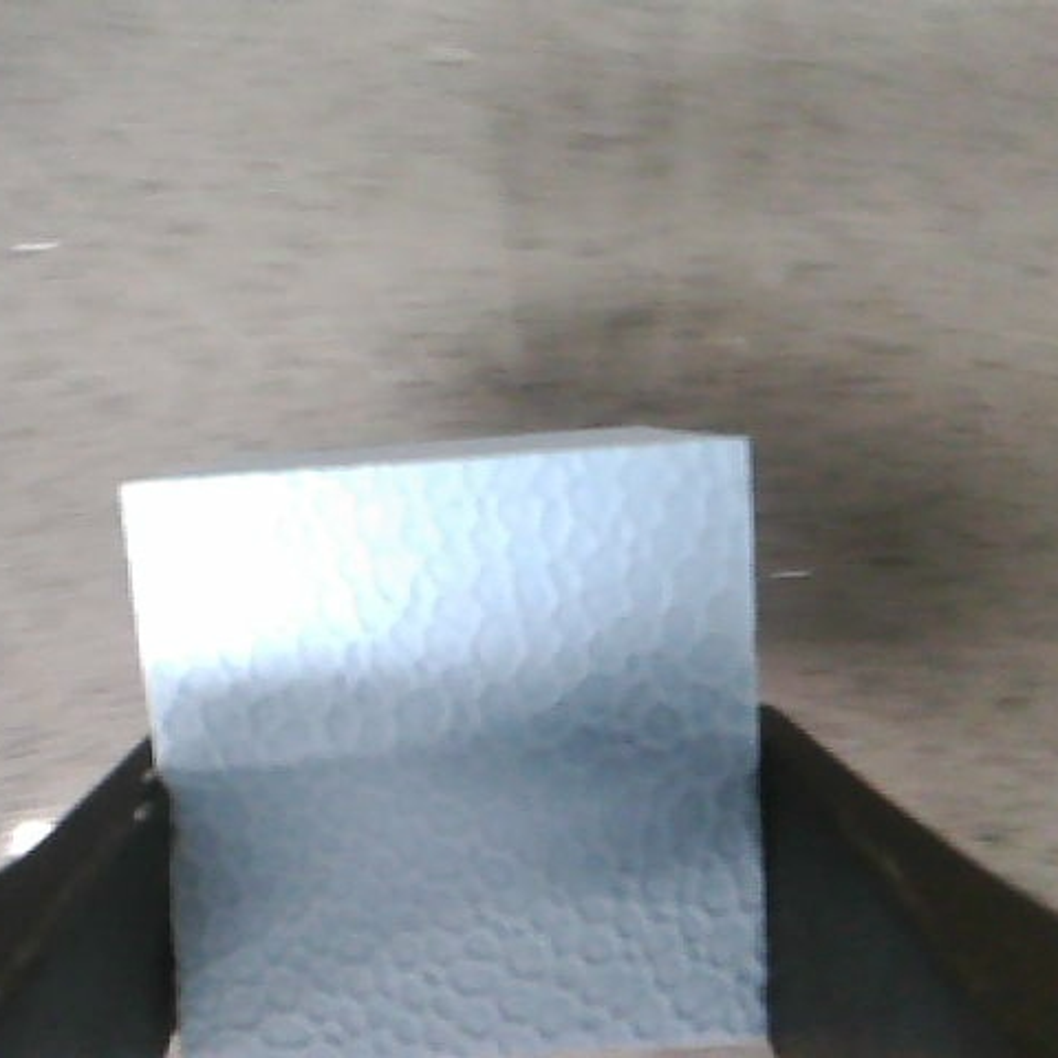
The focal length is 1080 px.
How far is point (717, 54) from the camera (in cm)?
23.3
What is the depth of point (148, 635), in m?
0.10
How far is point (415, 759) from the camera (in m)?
0.11
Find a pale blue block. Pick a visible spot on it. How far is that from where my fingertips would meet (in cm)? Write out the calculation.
Where the fingertips would meet: at (484, 801), depth ≈ 11.7 cm
Pale blue block: at (450, 673), depth ≈ 10.5 cm
Ahead = object depth − fingertip depth = 10.5 − 11.7 = -1.2 cm
Right of the fingertips ≈ -0.4 cm
Down from the fingertips ≈ -1.5 cm
Straight-line distance = √(ahead² + right² + down²) = √((-1.2)² + (-0.4)² + (-1.5)²) = 2.0 cm
